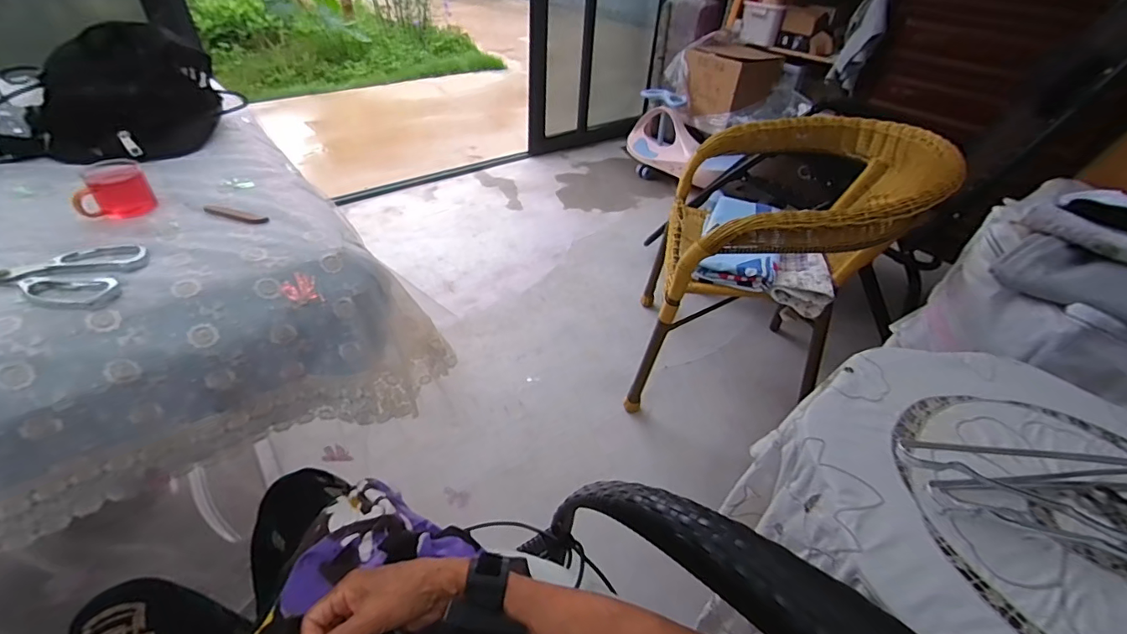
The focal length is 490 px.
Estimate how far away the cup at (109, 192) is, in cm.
56.5
